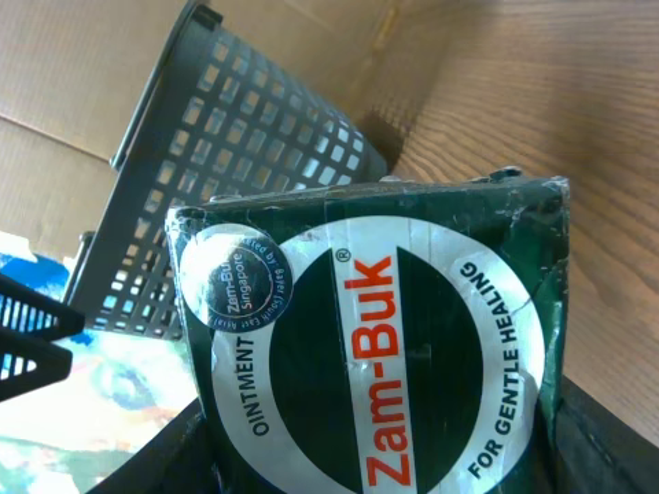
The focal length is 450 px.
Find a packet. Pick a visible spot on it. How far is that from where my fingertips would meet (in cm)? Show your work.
Where the fingertips would meet: at (367, 408), depth ≈ 9.5 cm
Packet: at (374, 294), depth ≈ 7.0 cm
Forward = object depth - fingertip depth = 7.0 - 9.5 = -2.5 cm
Right of the fingertips ≈ 0.1 cm
Down from the fingertips ≈ -2.7 cm
Straight-line distance = √(forward² + right² + down²) = √((-2.5)² + 0.1² + (-2.7)²) = 3.7 cm
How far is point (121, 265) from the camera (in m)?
0.493
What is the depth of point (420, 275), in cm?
7.0
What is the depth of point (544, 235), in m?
0.068
